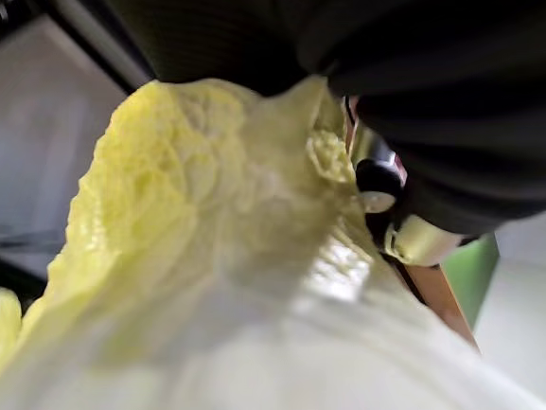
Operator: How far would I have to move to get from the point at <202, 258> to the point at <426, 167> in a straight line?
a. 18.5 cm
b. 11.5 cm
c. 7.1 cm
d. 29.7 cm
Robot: c
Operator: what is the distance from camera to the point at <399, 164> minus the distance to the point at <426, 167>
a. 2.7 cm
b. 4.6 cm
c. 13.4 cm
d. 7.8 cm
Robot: b
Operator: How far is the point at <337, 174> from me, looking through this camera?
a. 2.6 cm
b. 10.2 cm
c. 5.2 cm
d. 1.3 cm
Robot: b
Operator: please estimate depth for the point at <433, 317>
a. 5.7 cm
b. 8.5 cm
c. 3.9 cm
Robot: b
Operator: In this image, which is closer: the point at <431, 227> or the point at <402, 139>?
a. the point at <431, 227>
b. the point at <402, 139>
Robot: b
